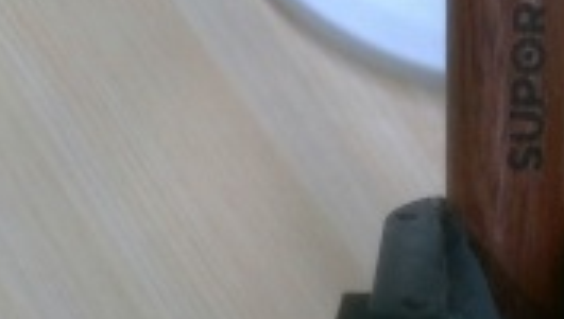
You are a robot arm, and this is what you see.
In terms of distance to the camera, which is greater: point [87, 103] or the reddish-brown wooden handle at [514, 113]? Point [87, 103]
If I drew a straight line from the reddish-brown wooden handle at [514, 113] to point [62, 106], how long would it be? 16.2cm
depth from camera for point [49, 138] 21.8cm
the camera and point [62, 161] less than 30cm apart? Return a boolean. True
